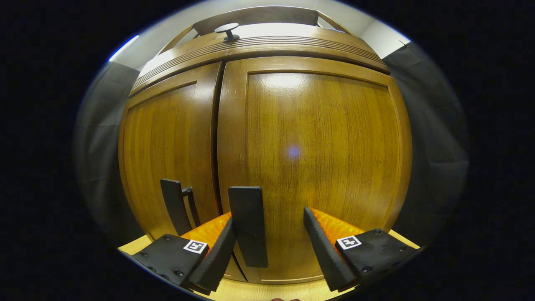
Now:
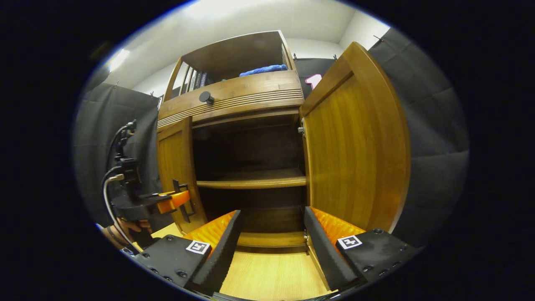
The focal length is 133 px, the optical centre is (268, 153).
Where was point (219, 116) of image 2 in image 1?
[244, 54]
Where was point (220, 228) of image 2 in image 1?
on the gripper
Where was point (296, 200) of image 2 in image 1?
hidden
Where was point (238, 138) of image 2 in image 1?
hidden
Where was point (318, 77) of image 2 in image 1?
hidden
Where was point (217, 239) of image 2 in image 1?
on the gripper
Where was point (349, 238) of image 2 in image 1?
on the gripper
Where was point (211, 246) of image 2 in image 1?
on the gripper
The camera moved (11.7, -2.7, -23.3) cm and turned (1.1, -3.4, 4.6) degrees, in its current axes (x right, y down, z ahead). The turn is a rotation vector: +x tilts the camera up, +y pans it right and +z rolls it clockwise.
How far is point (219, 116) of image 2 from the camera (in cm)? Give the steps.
Same point in image 1: (244, 54)
Lens distortion: too large to triangulate
Depth: about 38.1 cm
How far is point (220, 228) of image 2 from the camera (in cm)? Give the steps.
Same point in image 1: it moves with the camera, so can't triangulate
Depth: about 9.9 cm
